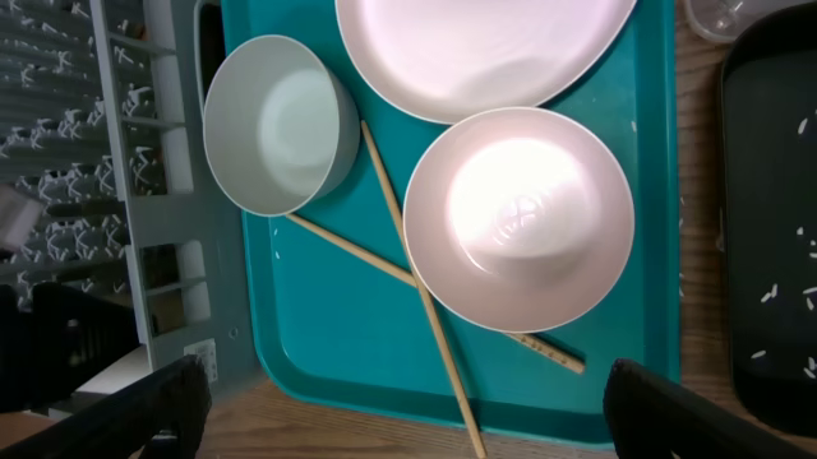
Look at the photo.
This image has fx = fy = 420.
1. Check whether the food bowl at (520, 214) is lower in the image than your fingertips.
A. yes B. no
B
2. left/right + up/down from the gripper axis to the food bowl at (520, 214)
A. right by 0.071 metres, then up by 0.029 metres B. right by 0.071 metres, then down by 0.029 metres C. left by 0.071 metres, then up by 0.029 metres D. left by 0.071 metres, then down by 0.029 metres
B
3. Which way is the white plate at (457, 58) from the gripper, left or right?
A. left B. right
B
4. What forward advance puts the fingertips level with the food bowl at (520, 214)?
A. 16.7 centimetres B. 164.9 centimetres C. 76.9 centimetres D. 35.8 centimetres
A
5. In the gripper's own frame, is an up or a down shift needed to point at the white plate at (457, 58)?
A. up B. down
A
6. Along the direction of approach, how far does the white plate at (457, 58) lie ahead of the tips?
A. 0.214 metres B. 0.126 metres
A
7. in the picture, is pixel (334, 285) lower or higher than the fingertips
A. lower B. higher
B
